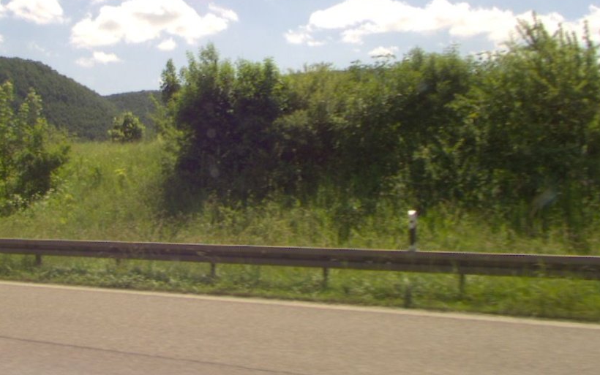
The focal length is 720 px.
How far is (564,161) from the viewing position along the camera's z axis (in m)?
15.8

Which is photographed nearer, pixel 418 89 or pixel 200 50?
pixel 418 89

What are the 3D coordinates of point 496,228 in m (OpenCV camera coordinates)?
(3.65, 0.76, 14.84)

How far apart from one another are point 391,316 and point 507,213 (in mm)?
5719

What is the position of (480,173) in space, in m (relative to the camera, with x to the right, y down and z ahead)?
(3.58, -0.27, 15.82)

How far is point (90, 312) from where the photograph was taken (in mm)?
9535

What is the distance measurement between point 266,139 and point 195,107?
7.44ft

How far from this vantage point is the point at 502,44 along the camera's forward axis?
16974 millimetres

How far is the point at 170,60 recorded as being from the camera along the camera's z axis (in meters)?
33.3

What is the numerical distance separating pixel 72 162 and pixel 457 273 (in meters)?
15.3

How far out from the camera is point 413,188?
1593cm

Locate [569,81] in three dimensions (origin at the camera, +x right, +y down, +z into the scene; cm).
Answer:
(514, -199, 1550)

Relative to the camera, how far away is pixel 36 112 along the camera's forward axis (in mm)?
23997

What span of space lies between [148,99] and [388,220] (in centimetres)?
2099

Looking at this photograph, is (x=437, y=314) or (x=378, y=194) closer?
(x=437, y=314)

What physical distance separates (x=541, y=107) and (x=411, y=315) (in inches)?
295

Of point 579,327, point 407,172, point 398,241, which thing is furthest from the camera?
point 407,172

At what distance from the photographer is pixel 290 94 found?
18.5 metres

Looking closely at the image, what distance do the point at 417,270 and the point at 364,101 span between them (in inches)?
285

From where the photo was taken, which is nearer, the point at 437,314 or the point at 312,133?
the point at 437,314

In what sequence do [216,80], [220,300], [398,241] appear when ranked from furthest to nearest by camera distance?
[216,80] → [398,241] → [220,300]

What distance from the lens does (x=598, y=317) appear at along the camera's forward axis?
10.0 m

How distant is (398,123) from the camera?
17386 millimetres
